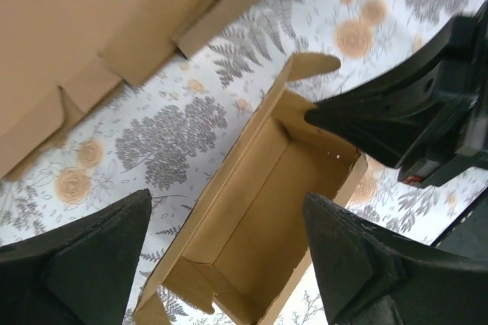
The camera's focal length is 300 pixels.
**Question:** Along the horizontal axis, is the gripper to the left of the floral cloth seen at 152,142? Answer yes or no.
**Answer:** no

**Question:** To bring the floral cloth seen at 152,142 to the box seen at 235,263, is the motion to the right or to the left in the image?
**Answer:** right

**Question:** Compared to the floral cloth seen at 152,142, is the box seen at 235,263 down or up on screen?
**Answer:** down

